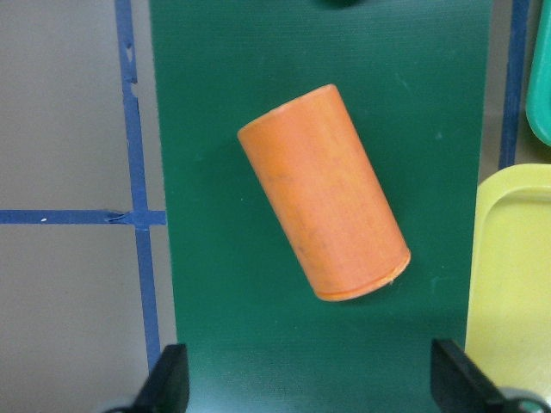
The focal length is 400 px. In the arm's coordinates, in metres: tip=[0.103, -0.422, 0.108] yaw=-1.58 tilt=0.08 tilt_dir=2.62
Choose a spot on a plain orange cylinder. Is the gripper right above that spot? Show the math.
Plain orange cylinder: pixel (303, 148)
Spot straight below the gripper: (304, 308)
Offset right in the picture ≈ -0.001 m
Offset up in the picture ≈ 0.081 m
Picture right, in the arm's axes = (cos(yaw), sin(yaw)) = (cos(-1.58), sin(-1.58)) = (-0.009, -1.000)
Picture up, in the arm's axes = (-sin(yaw), cos(yaw)) = (1.000, -0.009)
Move = offset right × picture right + offset up × picture up = -0.001 × (-0.009, -1.000) + 0.081 × (1.000, -0.009) = (0.081, 0.000) m
Target = tip + move = (0.103, -0.422) + (0.081, 0.000) = (0.184, -0.422) m
Length of the move = √(0.081² + 0.000²) = 0.081 m
Lined up (within 0.02 m)? 0.081 ≥ 0.02, so no
